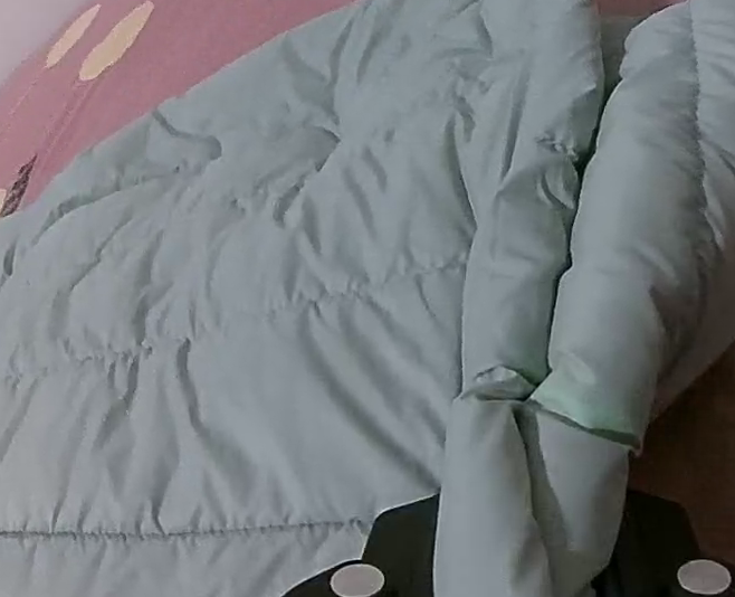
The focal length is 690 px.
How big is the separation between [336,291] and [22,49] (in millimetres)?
1020

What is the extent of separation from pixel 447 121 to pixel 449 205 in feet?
0.086

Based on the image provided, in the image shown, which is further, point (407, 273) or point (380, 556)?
point (407, 273)

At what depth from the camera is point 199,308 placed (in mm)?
198

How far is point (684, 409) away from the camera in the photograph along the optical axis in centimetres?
12.4

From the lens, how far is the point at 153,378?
7.75 inches

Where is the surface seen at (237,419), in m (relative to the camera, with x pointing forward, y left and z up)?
(0.170, 0.034, -0.030)

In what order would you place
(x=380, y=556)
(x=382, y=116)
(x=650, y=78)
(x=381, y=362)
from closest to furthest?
(x=380, y=556) < (x=650, y=78) < (x=381, y=362) < (x=382, y=116)

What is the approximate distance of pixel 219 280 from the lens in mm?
198

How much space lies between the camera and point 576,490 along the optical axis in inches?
3.35

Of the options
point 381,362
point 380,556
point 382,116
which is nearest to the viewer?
point 380,556

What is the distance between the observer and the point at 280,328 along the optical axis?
0.173 metres

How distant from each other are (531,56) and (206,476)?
13.0 centimetres

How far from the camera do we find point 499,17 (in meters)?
0.176

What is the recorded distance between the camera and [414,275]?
153mm

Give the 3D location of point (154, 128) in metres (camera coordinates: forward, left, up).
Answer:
(0.276, 0.093, 0.070)

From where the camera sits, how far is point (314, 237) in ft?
0.591

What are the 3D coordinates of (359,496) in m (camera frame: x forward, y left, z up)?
(0.140, 0.003, -0.041)

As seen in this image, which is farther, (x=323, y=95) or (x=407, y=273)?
(x=323, y=95)

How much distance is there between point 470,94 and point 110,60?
480 mm

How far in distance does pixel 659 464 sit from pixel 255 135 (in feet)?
0.556

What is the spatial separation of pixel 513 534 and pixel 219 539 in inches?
3.96
